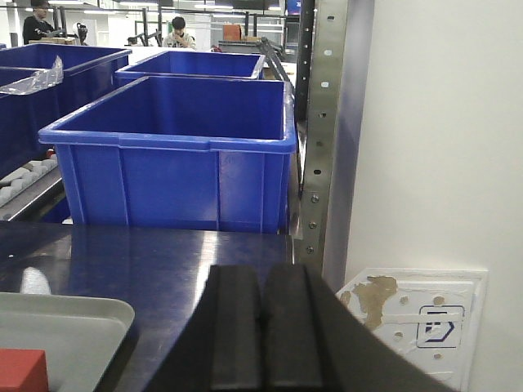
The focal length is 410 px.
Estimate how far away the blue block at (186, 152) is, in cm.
55.8
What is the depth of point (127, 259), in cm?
47.8
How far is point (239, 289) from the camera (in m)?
0.100
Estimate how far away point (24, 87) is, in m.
0.785
